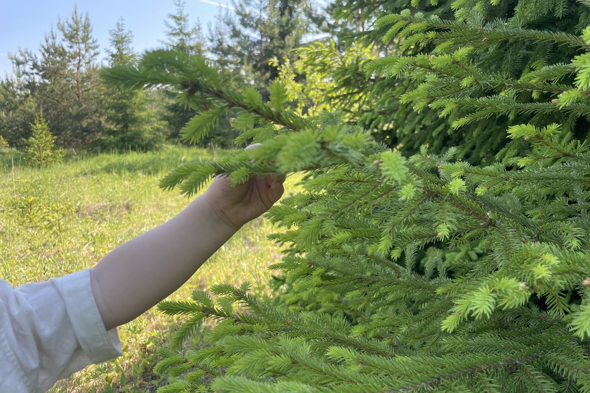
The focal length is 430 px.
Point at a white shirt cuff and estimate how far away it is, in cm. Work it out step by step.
Pixel: (88, 318)
Opposite edges: (68, 274), (106, 359)
Apparent span = sqrt((106 - 68)^2 + (359 - 274)^2) = 93 px
Actual span: about 10.5 cm
Distance from the camera = focal length * actual span / apparent span = 430 * 10.5 / 93 = 48.5 cm
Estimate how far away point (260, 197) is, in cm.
52.9
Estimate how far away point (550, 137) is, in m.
0.488
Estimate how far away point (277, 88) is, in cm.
31.4
